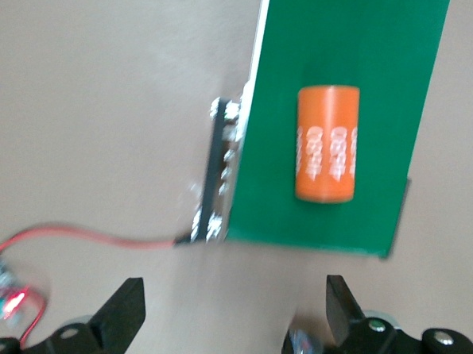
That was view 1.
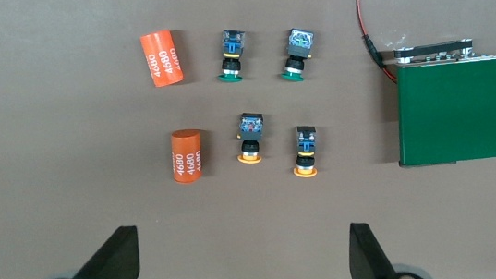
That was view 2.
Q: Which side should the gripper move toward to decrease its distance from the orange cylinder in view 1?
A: Right
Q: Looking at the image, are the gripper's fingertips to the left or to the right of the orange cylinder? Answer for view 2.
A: Right
